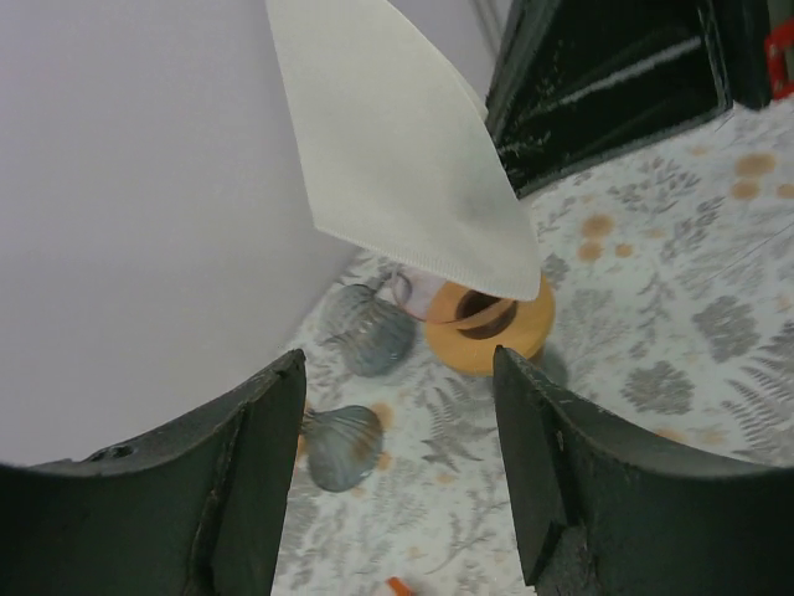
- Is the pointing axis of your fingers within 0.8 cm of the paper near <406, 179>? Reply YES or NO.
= NO
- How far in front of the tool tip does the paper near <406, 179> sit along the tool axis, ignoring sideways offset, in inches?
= 2.6
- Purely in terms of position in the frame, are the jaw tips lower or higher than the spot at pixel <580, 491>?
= higher
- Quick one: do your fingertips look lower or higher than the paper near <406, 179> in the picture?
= lower
